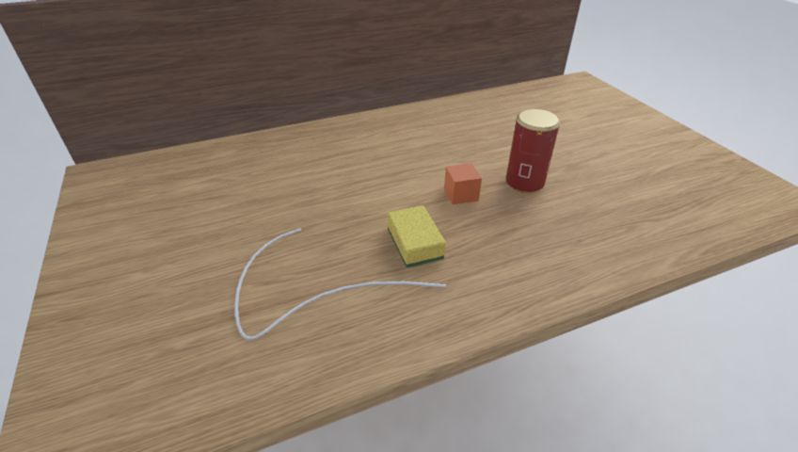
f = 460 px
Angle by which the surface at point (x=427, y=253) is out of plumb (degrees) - 1 deg
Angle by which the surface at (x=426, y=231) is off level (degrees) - 0 deg
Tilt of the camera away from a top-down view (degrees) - 50 deg
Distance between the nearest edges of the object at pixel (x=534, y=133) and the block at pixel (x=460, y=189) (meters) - 0.062m
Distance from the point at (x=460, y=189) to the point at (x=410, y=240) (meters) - 0.149m
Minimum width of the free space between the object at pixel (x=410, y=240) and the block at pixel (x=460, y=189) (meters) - 0.065m
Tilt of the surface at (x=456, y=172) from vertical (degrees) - 89 deg
